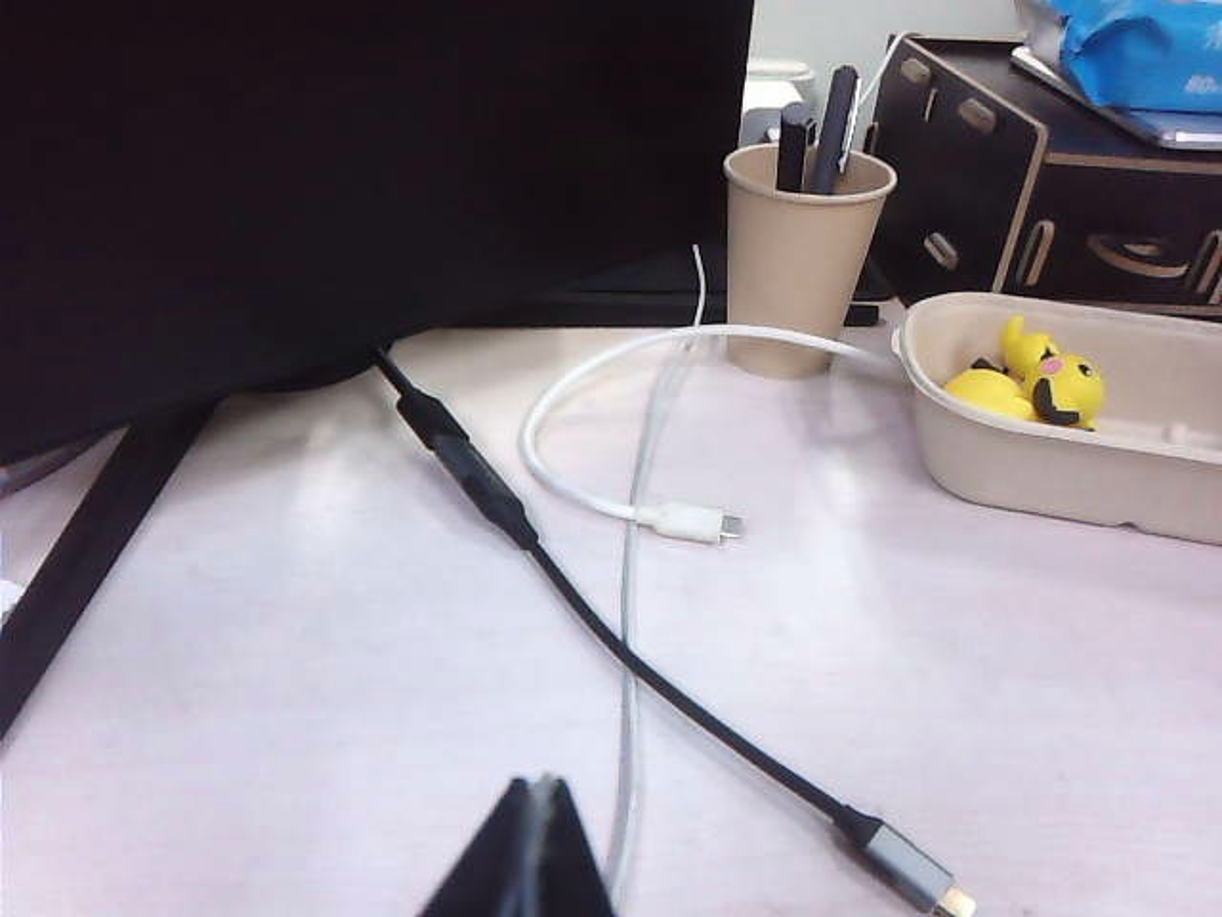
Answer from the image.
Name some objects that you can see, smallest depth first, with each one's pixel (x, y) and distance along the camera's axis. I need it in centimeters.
black usb-c cable: [932, 889]; 20.8 cm
black monitor: [199, 201]; 26.3 cm
beige plastic tray: [1152, 463]; 29.9 cm
black pen: [797, 128]; 32.5 cm
yellow pikachu figurine: [1062, 388]; 33.1 cm
yellow pikachu figurine: [993, 390]; 33.5 cm
yellow pikachu figurine: [1022, 350]; 35.7 cm
blue plastic package: [1123, 54]; 36.4 cm
beige paper cup: [797, 260]; 37.2 cm
black pen: [835, 138]; 39.0 cm

